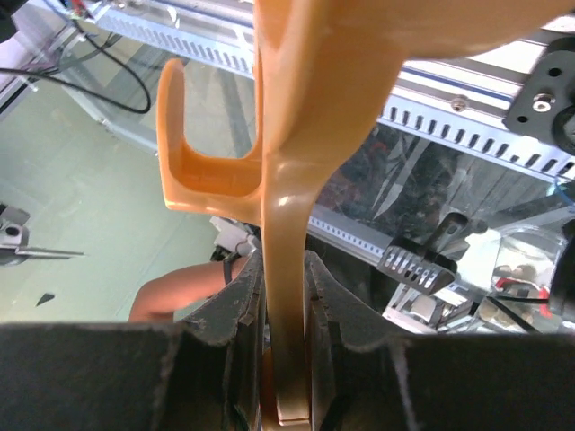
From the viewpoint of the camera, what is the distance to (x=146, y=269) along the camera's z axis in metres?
1.478

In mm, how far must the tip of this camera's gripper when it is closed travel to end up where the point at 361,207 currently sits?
367

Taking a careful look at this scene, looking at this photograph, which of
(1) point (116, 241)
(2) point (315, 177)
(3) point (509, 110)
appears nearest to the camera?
(2) point (315, 177)

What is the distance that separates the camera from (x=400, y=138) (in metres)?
0.325

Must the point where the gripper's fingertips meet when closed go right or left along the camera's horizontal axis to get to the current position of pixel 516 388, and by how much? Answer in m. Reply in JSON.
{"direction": "right", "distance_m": 0.022}

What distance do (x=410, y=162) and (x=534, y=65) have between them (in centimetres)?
15.2

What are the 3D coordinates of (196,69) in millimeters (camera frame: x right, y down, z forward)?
(-111, -172, 412)

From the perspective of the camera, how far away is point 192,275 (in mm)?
851

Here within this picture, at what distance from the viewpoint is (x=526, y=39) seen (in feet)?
0.634

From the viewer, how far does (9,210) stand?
0.798 metres

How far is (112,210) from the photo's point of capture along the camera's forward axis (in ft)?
4.101

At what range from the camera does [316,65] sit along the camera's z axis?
6.0 cm

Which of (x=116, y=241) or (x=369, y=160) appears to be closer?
(x=369, y=160)

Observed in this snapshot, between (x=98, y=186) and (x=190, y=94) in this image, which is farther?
(x=98, y=186)

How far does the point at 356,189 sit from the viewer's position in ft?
1.511

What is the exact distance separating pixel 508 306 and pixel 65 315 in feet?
4.536

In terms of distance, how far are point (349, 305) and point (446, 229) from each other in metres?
0.348

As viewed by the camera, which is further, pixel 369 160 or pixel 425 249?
pixel 425 249

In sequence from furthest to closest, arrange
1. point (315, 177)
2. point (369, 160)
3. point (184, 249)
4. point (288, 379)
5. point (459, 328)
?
point (184, 249) → point (459, 328) → point (369, 160) → point (288, 379) → point (315, 177)

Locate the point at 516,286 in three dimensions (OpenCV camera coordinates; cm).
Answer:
(30.0, 9.5, 46.2)

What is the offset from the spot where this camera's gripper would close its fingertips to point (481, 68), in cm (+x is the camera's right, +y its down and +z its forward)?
(12.4, -11.1, 7.3)

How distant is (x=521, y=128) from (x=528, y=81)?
3.6cm

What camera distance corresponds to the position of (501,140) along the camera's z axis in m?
0.261

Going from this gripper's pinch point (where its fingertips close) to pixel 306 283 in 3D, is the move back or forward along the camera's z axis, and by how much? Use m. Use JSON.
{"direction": "back", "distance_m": 0.039}

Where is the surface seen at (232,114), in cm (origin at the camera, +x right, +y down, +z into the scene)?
(-7.8, -13.5, 46.7)

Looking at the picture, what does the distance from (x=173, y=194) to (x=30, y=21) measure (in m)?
0.784

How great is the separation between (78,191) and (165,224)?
400 mm
